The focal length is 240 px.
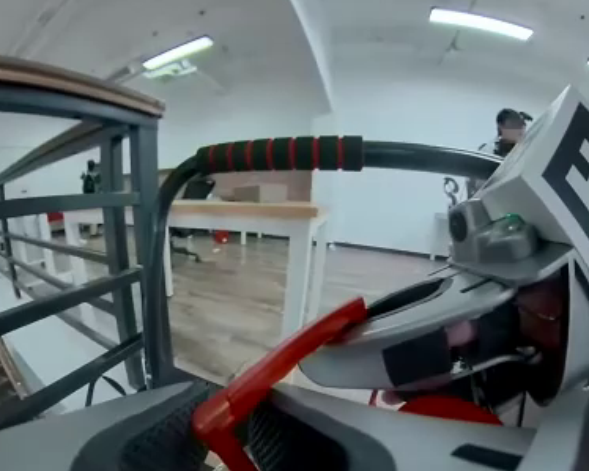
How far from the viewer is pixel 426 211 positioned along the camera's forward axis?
4114 mm

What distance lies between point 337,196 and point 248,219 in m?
3.905

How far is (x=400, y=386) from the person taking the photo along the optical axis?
0.097 m

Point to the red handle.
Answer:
[257, 372]

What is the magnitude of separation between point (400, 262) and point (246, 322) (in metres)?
2.951

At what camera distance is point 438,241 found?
4.130 m

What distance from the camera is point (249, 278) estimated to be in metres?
2.398

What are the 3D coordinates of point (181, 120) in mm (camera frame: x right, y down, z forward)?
(-2366, -2671, 4763)

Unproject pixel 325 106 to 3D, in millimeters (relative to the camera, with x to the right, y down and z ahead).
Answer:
(550, -2018, 3704)

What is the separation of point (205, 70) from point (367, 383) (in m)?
5.522

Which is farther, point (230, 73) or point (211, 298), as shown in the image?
point (230, 73)

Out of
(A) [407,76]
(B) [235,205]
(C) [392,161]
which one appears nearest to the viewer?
(C) [392,161]

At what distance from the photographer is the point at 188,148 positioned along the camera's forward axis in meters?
4.860

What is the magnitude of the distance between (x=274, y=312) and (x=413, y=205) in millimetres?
3468

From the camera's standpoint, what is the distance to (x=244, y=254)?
3.406 metres

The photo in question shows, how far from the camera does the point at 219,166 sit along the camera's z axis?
0.926 ft

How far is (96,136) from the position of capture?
50.2 cm

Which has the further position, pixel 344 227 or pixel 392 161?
pixel 344 227
